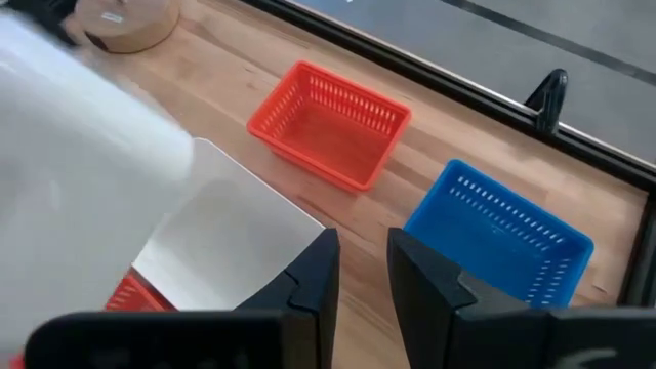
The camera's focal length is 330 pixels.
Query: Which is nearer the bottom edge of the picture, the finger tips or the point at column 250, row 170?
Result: The finger tips
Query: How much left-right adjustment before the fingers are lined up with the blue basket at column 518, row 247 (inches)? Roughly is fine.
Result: Right: 8 inches
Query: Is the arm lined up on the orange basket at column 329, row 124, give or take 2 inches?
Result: Yes
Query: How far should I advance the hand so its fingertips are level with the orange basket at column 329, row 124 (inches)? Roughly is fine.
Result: ~14 inches
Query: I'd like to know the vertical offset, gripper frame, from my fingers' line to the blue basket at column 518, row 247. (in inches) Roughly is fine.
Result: Down: 5 inches
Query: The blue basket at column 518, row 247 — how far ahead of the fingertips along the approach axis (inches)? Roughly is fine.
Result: ~9 inches
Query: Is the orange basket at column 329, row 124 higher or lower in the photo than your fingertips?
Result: Higher
